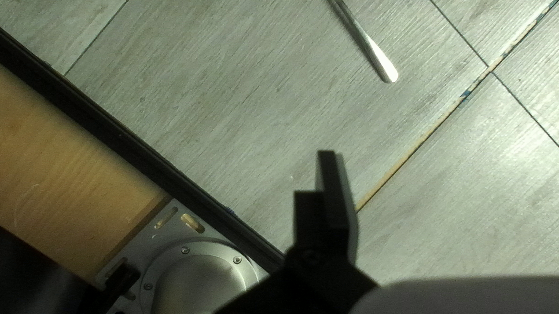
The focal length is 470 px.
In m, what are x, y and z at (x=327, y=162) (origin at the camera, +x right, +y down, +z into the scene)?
(0.014, 0.001, 0.135)

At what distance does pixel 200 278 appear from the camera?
42.5 cm

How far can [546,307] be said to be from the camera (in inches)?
2.92

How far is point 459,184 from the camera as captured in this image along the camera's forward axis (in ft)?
1.730

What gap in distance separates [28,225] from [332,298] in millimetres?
464

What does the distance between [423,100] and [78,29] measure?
343 millimetres

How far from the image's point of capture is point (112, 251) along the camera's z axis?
19.42 inches

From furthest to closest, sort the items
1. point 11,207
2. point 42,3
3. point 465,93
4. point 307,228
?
point 465,93, point 11,207, point 42,3, point 307,228

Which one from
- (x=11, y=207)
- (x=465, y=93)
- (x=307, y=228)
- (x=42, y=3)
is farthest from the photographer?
(x=465, y=93)

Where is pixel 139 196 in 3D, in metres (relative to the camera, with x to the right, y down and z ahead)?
(-0.142, 0.041, 0.483)

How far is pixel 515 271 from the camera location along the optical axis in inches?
22.28

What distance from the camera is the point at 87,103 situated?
442 millimetres

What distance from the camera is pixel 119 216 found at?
0.485m

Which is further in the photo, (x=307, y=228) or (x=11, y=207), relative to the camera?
(x=11, y=207)

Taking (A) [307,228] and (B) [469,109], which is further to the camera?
(B) [469,109]

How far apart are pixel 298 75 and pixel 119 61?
0.170 meters

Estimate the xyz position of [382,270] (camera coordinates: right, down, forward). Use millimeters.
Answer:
(119, 131, 541)

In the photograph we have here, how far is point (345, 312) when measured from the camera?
91mm

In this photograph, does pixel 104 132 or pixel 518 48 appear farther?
pixel 518 48

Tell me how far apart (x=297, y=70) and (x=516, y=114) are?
24.7 cm

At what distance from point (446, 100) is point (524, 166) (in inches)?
4.95

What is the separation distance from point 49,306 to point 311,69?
2.007ft

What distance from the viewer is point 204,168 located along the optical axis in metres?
0.484
